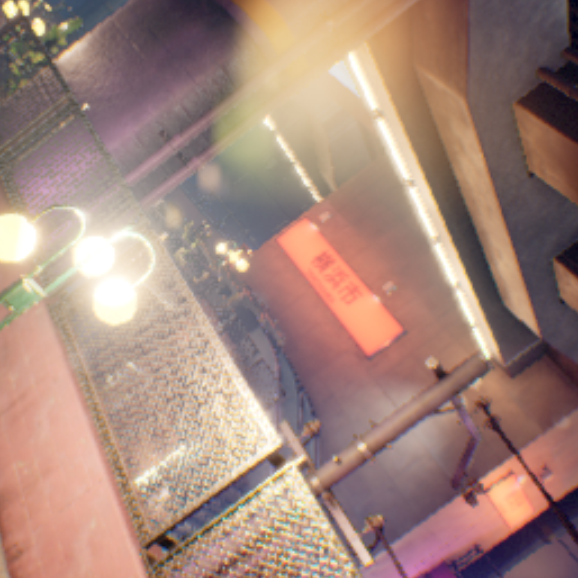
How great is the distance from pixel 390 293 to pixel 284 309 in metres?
4.11

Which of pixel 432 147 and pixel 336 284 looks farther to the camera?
pixel 336 284

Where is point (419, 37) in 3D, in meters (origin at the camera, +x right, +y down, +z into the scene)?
(2.17, -4.36, 12.27)

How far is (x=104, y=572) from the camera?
199 inches

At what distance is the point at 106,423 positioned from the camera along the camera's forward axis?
556cm

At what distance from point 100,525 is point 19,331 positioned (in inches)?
82.1

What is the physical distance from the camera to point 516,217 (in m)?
15.3

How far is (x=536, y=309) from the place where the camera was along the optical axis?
60.7 ft

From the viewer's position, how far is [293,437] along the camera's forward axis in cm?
757

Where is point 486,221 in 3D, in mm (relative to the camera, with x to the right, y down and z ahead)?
(4133, -1565, 16155)

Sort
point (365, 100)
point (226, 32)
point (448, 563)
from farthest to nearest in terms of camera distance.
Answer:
point (448, 563), point (365, 100), point (226, 32)

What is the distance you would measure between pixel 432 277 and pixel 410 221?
263 cm

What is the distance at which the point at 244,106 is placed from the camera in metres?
10.7

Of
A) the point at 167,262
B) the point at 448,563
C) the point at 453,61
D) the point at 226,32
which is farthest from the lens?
the point at 448,563

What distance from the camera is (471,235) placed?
17660mm

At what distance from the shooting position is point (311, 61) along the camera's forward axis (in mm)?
10574

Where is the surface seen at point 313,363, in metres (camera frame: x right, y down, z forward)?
(0.71, 2.51, 26.99)

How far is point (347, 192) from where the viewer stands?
98.4ft

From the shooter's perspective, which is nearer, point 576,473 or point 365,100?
point 365,100

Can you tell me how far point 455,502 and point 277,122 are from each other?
1642cm

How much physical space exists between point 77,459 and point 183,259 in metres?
12.8

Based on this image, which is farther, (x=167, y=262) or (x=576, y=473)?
(x=576, y=473)

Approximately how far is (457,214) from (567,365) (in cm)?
872
